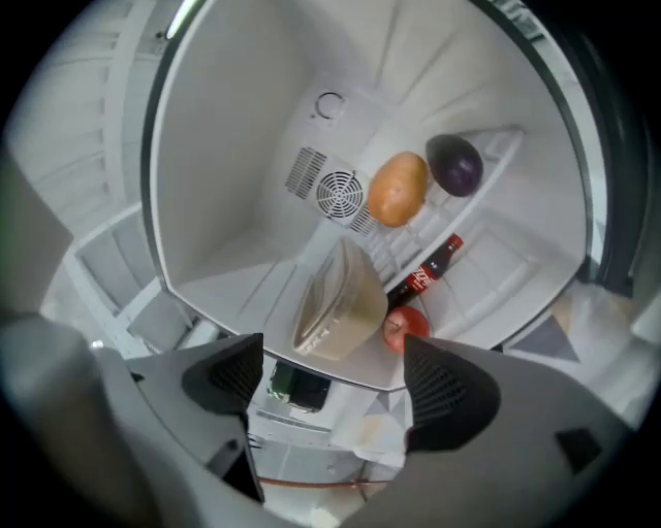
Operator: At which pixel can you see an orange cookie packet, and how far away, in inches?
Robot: Orange cookie packet not found.
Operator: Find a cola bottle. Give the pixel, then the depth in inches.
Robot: 423,271, 10.5 in
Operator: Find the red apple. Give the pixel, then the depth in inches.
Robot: 404,326, 8.8 in
